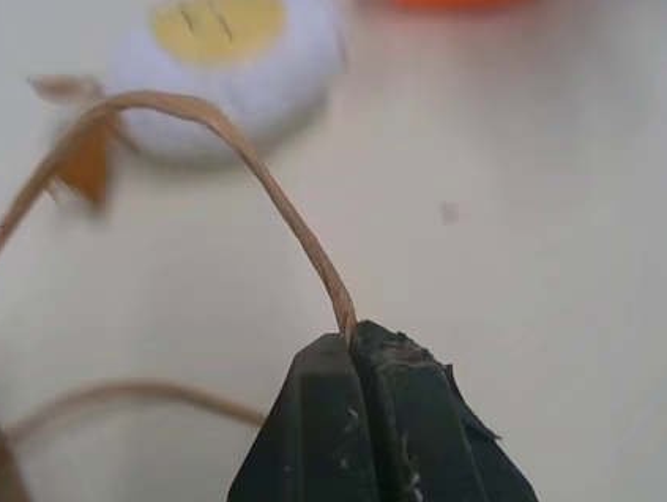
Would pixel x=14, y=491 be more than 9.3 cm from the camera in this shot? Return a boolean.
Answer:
true
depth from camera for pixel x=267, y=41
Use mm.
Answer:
approximately 228 mm
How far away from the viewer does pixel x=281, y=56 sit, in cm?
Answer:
approximately 22.9 cm
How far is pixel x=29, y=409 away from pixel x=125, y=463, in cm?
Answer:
approximately 3.6 cm
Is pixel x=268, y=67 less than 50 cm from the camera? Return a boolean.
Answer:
true
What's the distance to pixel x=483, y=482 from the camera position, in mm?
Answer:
approximately 63 mm
